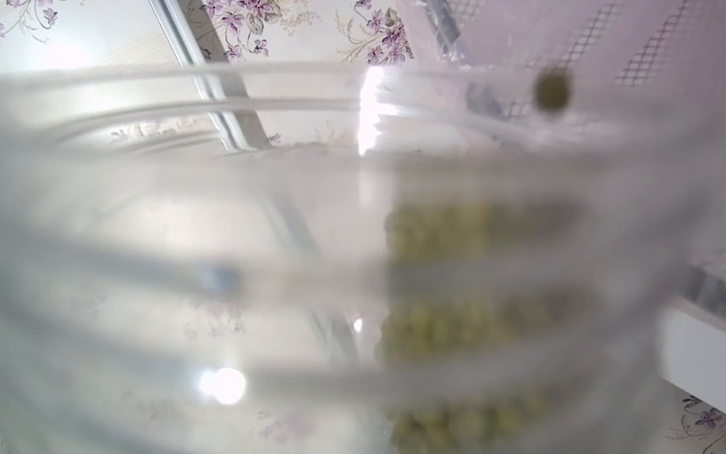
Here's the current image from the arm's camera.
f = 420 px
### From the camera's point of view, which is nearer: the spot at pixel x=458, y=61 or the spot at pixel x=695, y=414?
The spot at pixel x=458, y=61

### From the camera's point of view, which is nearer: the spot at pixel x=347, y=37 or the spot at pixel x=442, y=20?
The spot at pixel x=442, y=20

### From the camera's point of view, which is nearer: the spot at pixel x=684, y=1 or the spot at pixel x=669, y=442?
The spot at pixel x=684, y=1

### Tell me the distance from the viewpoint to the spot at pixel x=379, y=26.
Approx. 596 millimetres

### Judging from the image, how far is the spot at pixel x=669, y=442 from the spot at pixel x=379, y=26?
Approx. 629 millimetres

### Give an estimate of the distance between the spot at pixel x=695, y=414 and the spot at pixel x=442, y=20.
Approx. 649 millimetres

